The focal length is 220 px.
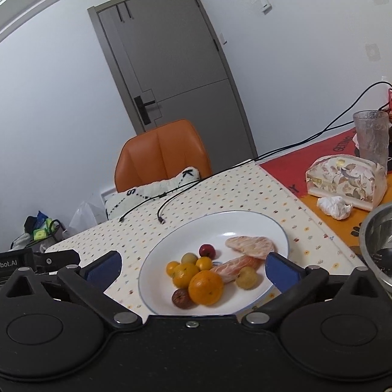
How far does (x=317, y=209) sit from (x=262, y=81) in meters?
1.16

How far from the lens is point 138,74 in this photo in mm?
1501

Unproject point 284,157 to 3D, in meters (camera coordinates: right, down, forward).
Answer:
(0.240, -0.104, 0.573)

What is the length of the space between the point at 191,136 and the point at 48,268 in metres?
0.80

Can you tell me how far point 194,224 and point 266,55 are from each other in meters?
1.11

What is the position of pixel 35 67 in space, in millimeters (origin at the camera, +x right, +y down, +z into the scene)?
(-1327, -1071, 1283)

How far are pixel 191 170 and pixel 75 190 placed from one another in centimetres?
132.3

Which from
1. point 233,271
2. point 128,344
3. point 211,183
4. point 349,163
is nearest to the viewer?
point 128,344

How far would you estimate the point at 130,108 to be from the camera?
1587 millimetres

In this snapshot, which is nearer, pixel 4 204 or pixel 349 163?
pixel 349 163

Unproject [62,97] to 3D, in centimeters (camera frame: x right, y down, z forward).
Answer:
(-106.4, -79.3, 144.2)

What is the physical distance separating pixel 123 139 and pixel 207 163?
1.06 m

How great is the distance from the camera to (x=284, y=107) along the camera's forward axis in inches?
44.56

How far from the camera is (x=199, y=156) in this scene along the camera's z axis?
0.88m

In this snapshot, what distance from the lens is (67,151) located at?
5.282 feet

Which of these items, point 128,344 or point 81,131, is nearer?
point 128,344

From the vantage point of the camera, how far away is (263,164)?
579mm

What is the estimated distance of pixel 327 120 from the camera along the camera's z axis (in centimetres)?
82.2

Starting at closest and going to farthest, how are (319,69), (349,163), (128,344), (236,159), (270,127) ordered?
(128,344) → (349,163) → (319,69) → (270,127) → (236,159)

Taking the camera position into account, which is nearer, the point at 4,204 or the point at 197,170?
the point at 197,170

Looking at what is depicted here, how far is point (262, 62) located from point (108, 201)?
3.714 feet

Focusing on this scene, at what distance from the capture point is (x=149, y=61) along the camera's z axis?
1.48 meters

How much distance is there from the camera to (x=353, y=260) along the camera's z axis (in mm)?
217
